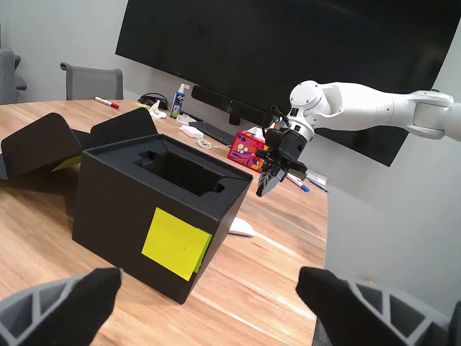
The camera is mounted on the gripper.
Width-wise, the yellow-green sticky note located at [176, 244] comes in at eight centimetres.
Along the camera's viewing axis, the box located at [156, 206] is thirty-four centimetres out.
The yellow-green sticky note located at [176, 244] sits thirty-five centimetres from the camera.
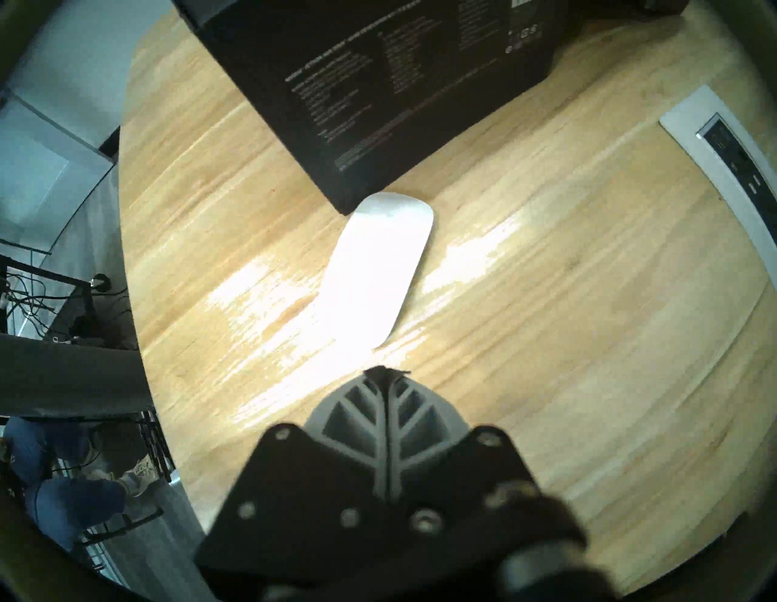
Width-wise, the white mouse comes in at six centimetres.
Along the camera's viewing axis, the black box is fourteen centimetres out.
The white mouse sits nineteen centimetres from the camera.
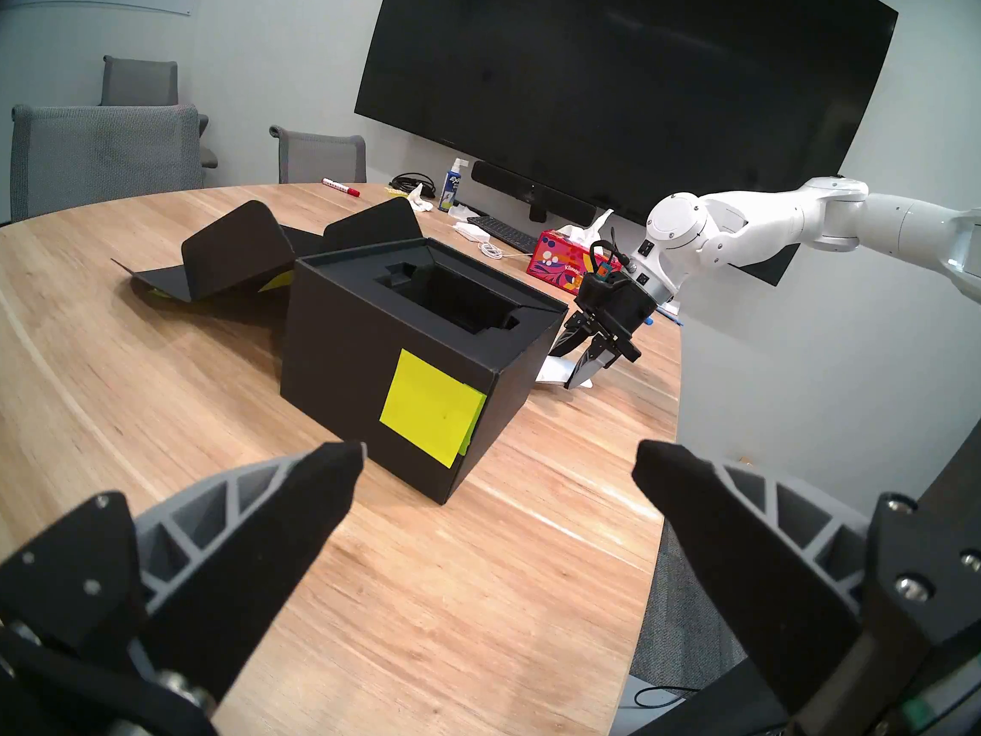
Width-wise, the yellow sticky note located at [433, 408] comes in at eight centimetres.
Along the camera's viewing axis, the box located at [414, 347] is thirty-four centimetres out.
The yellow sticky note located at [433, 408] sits thirty-five centimetres from the camera.
